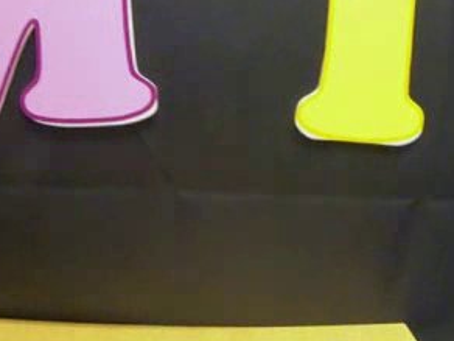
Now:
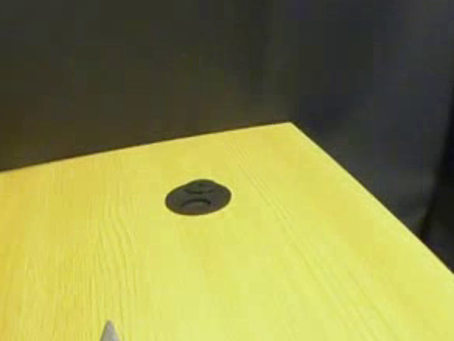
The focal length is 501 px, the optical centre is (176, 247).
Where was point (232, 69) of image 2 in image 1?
[373, 280]
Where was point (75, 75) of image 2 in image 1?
[262, 271]
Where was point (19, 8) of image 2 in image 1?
[235, 218]
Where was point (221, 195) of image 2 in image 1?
out of view
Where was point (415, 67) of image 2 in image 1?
out of view
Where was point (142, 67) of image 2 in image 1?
[310, 273]
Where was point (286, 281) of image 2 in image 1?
out of view
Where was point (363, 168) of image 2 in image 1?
out of view
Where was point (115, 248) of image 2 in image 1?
out of view
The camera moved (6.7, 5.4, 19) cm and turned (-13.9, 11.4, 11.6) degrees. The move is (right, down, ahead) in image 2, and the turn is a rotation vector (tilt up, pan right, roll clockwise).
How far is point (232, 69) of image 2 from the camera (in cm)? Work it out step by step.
In image 1: (373, 280)
Lens distortion: too large to triangulate
Estimated depth ~ 46.5 cm
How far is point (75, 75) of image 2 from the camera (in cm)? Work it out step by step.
In image 1: (262, 271)
Lens distortion: too large to triangulate
Estimated depth ~ 43.2 cm
